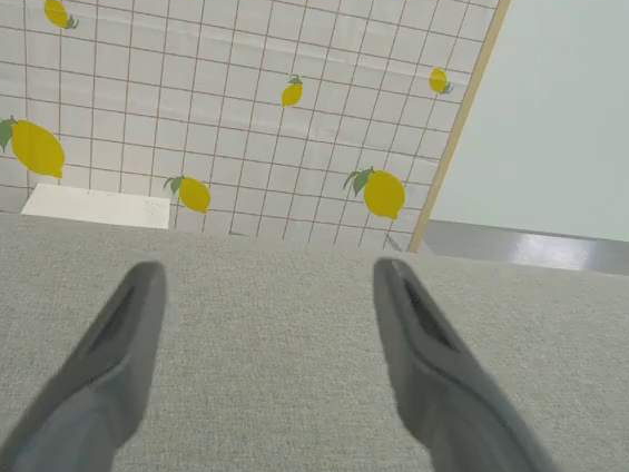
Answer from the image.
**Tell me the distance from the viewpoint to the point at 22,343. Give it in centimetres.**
26.4 centimetres or so.

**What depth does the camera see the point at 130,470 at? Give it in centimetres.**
The depth is 21.8 centimetres.

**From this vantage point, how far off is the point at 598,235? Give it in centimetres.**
Around 139.7 centimetres.

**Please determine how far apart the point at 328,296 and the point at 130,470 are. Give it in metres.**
Around 0.188 metres.

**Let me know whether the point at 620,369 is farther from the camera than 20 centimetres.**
yes

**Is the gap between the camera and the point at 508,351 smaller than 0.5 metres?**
yes

